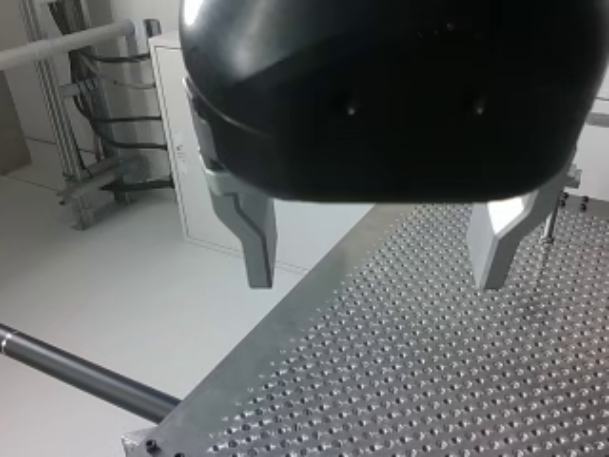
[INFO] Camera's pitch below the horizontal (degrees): 29°
